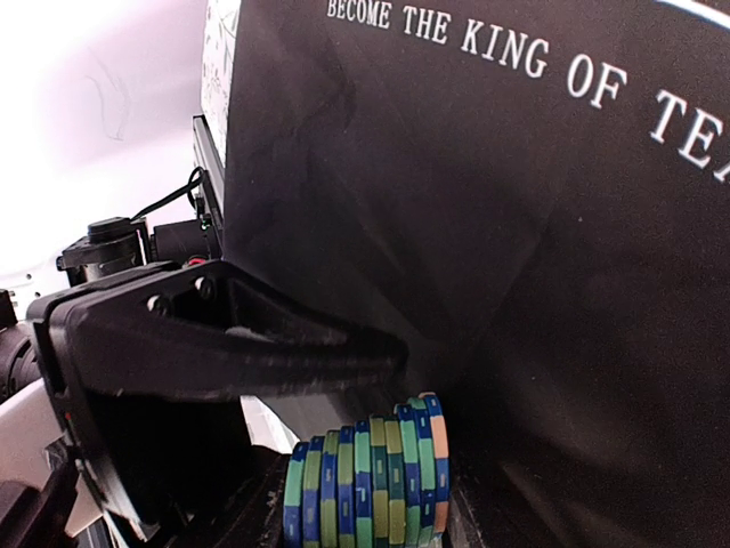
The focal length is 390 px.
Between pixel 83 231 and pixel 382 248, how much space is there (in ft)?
1.980

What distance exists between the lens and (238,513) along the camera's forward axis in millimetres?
62

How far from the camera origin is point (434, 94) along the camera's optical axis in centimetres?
8.0

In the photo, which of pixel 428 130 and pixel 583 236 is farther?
pixel 428 130

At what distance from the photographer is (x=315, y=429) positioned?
0.649 ft

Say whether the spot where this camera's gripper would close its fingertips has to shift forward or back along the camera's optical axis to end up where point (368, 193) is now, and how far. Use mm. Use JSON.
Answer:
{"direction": "forward", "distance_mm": 18}

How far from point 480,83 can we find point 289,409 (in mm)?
213

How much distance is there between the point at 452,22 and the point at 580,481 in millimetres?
98

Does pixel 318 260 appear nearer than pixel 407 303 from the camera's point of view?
No

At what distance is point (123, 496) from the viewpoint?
82mm

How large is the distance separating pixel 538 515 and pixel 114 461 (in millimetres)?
108

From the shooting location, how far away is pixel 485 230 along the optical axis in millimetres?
76

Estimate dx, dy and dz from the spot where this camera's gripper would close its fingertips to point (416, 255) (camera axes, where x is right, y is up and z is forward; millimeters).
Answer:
(11, 56, 4)

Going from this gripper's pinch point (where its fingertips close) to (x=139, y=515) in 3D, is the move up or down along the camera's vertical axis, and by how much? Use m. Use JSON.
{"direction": "down", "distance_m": 0.019}

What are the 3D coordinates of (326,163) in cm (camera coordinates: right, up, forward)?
(-1.4, 3.7, 12.9)

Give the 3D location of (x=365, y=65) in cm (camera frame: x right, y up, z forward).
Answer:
(0.0, 5.8, 9.9)

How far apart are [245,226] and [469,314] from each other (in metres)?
0.150

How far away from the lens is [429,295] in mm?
96

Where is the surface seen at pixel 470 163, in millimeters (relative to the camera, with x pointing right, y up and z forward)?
(21, 22, 76)

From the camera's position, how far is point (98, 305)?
0.078 metres

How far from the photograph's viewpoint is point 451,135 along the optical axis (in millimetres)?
79

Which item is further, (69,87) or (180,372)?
(69,87)

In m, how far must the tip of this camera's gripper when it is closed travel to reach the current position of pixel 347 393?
0.060

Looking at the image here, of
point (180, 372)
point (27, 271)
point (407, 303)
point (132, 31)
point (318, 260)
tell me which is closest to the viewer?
point (180, 372)

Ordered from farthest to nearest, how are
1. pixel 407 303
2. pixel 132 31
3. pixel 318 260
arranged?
pixel 132 31, pixel 318 260, pixel 407 303

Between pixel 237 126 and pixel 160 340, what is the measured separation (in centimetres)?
13.4

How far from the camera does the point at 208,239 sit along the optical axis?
342mm
